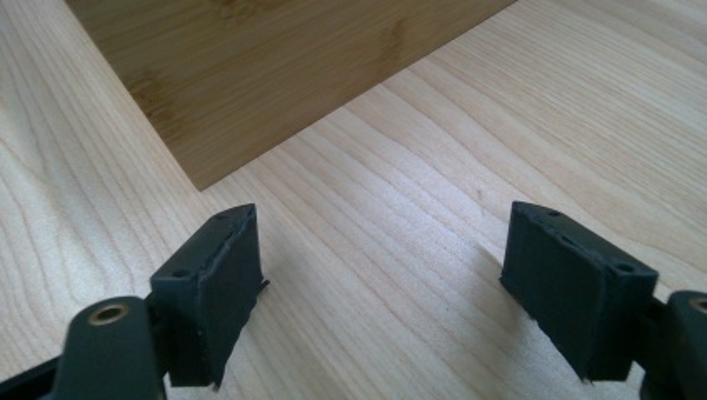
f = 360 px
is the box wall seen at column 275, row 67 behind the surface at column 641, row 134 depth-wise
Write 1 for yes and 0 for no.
0
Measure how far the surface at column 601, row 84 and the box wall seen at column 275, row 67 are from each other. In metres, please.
0.127
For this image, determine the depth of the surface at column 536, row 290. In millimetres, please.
77
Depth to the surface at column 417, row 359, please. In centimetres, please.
9.2
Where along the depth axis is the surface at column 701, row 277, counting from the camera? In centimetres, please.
10.3
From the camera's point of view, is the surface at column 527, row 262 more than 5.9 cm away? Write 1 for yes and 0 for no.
1
